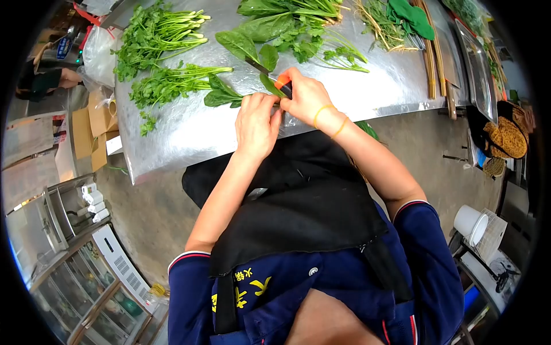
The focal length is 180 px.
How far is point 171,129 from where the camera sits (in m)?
0.37

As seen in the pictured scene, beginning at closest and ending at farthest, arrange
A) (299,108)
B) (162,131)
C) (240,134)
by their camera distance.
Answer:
(299,108), (240,134), (162,131)

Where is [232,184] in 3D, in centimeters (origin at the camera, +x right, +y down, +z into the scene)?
(-6.5, 1.9, 29.5)

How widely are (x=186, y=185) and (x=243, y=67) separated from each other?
45.1 cm

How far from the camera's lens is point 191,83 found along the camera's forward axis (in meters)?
0.32

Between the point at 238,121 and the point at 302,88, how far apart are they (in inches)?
4.97

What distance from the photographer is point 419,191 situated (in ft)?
0.71

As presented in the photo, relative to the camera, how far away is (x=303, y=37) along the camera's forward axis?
30.3 cm

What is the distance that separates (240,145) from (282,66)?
196 mm

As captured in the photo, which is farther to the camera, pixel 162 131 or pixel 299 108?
pixel 162 131

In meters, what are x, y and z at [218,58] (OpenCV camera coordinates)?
(-0.119, -0.260, 0.328)

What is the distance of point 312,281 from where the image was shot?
14.3 cm

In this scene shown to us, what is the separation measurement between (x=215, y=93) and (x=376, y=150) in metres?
0.33

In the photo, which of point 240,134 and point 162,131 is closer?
point 240,134

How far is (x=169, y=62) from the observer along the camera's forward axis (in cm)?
33.6

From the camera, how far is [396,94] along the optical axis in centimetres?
31.0

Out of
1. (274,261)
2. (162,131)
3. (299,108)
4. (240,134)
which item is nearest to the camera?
(274,261)

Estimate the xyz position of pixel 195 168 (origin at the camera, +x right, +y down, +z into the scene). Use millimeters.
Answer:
(-272, -16, 598)

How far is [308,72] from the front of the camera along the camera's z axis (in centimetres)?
32.3

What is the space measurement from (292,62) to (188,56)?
0.829 feet

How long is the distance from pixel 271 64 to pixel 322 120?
0.490ft

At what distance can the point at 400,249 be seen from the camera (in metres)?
0.15
